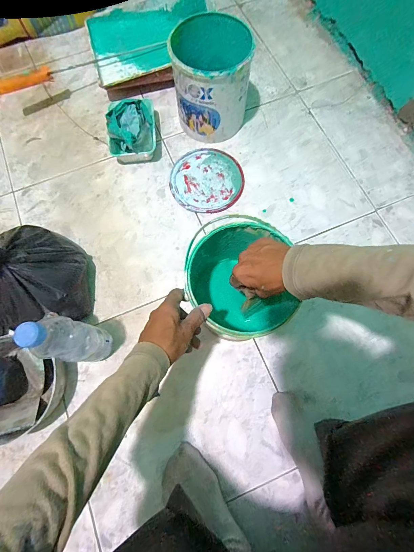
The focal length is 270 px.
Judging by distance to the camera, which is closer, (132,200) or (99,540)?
(99,540)

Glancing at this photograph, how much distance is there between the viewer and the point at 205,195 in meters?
0.660

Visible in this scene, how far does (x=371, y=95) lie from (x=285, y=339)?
0.722 m

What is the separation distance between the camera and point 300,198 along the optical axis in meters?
0.655

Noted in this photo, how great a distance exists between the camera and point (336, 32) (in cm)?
80.0

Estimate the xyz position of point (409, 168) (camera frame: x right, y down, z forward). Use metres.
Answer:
(0.510, -0.272, 0.676)

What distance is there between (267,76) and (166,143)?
0.365 m

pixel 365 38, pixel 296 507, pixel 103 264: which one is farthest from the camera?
pixel 365 38

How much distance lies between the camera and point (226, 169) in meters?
0.679

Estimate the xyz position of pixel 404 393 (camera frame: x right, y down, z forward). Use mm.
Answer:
(385, 228, 524)

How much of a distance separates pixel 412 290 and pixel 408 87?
0.701 meters

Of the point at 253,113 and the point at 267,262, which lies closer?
the point at 267,262

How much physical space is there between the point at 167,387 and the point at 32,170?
24.90 inches

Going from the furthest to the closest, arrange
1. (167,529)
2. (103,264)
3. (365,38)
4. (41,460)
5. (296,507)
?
(365,38) → (103,264) → (296,507) → (167,529) → (41,460)

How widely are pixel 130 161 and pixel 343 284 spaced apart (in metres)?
0.612

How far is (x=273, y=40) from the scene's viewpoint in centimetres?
81.8

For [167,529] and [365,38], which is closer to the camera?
[167,529]

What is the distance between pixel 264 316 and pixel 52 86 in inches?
33.87

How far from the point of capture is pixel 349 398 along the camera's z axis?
0.516 meters

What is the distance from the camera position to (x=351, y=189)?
660 mm

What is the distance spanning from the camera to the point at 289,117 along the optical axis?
28.87 inches

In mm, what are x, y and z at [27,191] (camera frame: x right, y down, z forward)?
(-448, -210, 669)

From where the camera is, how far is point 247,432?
518 mm
